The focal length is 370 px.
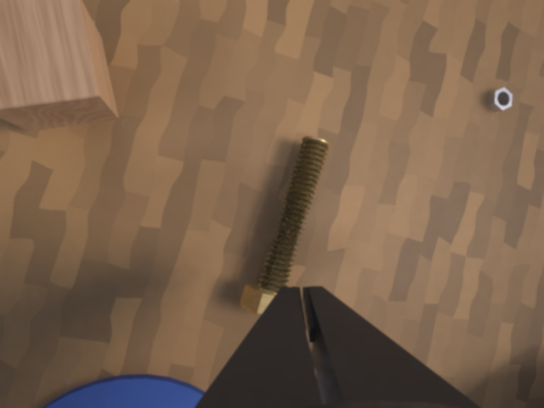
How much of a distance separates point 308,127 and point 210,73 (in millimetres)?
47

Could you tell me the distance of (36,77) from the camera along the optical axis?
11.1 centimetres

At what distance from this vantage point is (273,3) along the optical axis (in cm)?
15.9

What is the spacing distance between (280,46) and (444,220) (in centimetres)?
10.9

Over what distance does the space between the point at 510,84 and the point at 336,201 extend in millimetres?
108

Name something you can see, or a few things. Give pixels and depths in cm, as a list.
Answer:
- bolt (289,225): 14.5 cm
- nut (504,99): 18.1 cm
- cube (52,65): 11.2 cm

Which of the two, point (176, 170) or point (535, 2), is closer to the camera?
point (176, 170)

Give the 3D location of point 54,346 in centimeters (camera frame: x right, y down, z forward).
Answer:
(-8.2, 5.4, 14.0)

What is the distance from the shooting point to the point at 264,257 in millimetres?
157

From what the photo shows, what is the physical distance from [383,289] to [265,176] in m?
0.075

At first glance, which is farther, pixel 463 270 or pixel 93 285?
pixel 463 270

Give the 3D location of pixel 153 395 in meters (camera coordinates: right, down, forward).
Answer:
(-0.046, 0.074, 0.144)

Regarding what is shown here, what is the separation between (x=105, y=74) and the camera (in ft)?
0.443

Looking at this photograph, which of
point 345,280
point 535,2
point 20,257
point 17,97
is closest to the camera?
point 17,97

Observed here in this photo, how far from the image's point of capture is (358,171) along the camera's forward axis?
0.547ft

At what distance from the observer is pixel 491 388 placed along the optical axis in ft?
0.595

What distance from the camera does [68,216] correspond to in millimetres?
141

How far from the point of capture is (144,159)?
5.80 inches
